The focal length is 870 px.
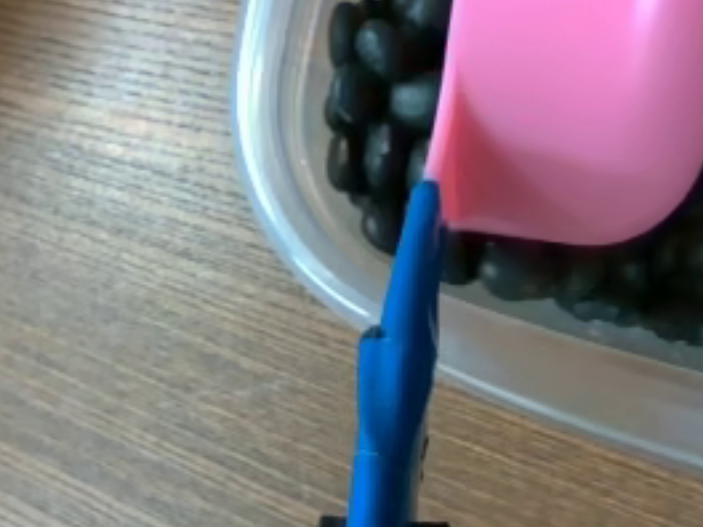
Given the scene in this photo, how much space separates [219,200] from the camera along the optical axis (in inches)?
8.53

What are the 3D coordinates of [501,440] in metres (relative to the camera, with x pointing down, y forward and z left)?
(0.039, 0.189, -0.033)

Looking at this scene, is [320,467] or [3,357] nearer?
[320,467]

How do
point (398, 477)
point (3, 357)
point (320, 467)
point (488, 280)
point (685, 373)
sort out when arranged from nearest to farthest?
1. point (398, 477)
2. point (685, 373)
3. point (488, 280)
4. point (320, 467)
5. point (3, 357)

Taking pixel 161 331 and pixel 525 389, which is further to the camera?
pixel 161 331

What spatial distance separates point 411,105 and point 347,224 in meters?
0.020

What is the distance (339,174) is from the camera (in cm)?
13.2

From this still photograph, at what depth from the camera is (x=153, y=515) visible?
0.713 ft

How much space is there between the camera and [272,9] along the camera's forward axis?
0.132 metres

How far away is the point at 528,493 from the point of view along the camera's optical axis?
0.613 feet

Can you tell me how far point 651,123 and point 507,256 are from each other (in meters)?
0.041

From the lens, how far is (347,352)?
0.666ft

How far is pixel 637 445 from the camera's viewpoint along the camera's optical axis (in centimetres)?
11.6

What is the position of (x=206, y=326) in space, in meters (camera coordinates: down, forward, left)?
(0.016, 0.216, 0.036)

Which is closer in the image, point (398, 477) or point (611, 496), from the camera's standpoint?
point (398, 477)

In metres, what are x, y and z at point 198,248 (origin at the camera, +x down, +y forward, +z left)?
(-0.003, 0.218, 0.038)

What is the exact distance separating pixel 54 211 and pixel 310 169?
0.410 ft

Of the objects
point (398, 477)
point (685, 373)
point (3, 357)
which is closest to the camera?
point (398, 477)

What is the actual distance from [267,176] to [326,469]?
0.313 ft

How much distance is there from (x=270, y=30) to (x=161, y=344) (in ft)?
0.361

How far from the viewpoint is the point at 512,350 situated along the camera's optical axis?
4.76 inches

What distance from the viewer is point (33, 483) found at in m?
0.230
